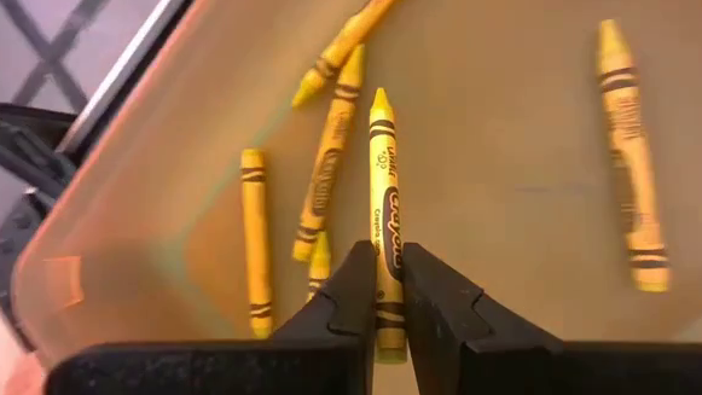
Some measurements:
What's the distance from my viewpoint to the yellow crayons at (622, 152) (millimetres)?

~133 millimetres.

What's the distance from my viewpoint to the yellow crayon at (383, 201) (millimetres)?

~106 millimetres.

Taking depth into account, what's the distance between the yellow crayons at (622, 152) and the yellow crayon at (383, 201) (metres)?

~0.090 metres.

